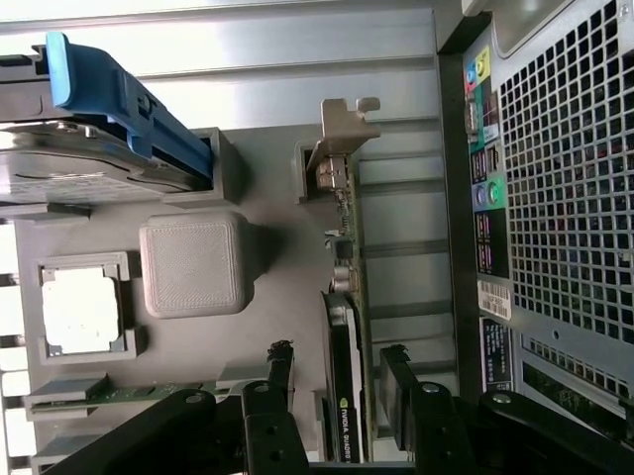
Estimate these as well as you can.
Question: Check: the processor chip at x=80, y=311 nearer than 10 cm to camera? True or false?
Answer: False

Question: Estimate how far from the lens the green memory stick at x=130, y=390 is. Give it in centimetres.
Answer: Approx. 23.6 cm

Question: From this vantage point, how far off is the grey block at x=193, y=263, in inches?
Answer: Approx. 4.1 in

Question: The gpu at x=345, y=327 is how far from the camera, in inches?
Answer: Approx. 6.7 in

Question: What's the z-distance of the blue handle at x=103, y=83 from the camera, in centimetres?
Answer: Approx. 9.3 cm

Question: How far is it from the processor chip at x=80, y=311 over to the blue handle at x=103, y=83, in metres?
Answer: Approx. 0.178 m

